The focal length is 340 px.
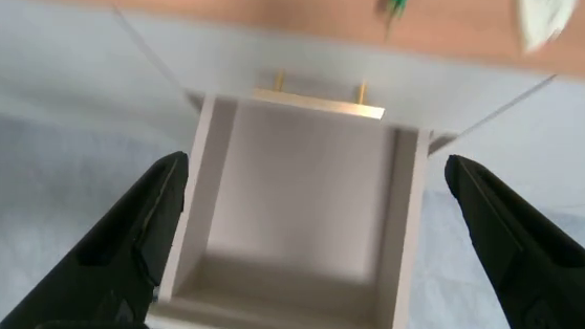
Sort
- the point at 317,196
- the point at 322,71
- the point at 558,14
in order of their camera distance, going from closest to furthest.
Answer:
the point at 558,14
the point at 322,71
the point at 317,196

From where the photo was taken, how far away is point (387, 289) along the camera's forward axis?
20.70 inches

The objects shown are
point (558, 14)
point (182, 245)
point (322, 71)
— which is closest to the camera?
point (558, 14)

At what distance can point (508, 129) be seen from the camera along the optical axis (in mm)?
419

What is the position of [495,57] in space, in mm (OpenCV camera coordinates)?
(154, -81, 258)

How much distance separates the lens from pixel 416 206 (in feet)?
1.612

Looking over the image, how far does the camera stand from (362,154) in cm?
64.2

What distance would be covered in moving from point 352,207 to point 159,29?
17.18 inches

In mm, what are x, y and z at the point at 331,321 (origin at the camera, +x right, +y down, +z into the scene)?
(63, 249, 537)

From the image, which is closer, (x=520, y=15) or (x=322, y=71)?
(x=520, y=15)

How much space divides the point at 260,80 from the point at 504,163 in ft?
1.455

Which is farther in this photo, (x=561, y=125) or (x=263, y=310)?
(x=263, y=310)

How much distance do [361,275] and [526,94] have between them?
0.396m

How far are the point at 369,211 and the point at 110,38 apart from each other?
1.552ft

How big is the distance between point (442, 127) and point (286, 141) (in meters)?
0.287

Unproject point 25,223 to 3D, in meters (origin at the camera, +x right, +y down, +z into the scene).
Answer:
(-0.817, 0.182, 1.039)

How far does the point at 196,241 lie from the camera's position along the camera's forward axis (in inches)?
21.50

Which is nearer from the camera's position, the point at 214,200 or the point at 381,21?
the point at 381,21

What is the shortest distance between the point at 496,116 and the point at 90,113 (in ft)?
2.375

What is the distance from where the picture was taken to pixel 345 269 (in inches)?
23.78

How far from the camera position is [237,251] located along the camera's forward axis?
0.618m

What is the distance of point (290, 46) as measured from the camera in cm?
29.9

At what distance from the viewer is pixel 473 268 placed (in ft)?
3.112
